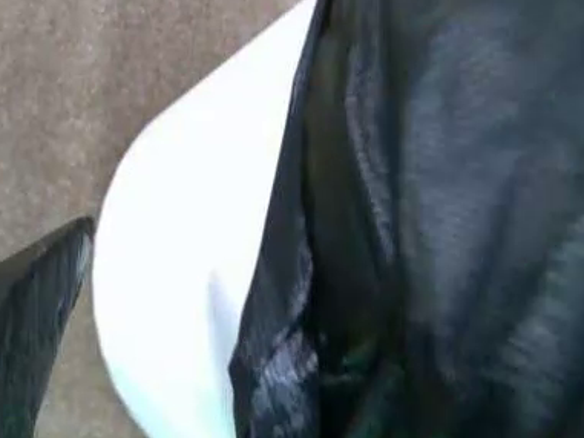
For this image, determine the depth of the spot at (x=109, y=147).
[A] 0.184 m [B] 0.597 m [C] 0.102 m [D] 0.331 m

D

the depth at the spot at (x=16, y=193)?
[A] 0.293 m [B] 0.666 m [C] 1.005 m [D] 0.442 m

A

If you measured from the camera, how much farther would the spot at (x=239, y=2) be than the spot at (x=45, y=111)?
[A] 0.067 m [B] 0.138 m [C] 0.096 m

C

